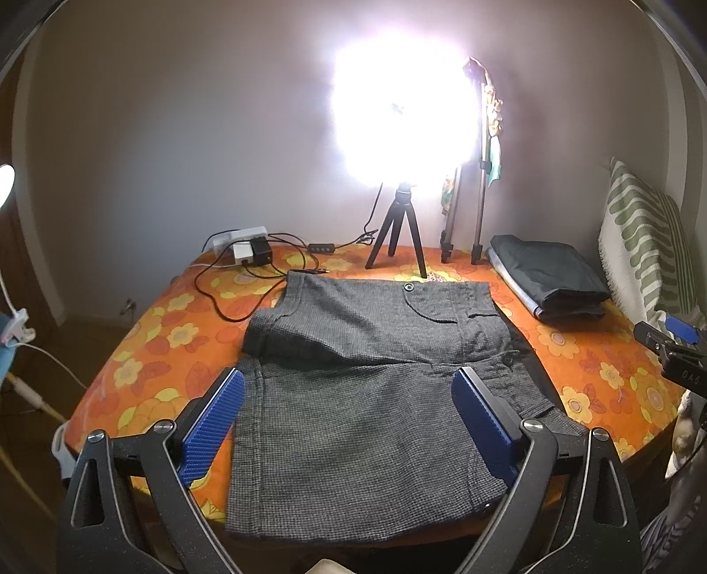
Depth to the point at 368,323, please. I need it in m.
About 0.386 metres
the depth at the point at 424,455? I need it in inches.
About 8.9 inches
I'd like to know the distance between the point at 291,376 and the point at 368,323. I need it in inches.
About 5.2 inches
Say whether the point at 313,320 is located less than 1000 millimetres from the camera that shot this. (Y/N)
Y
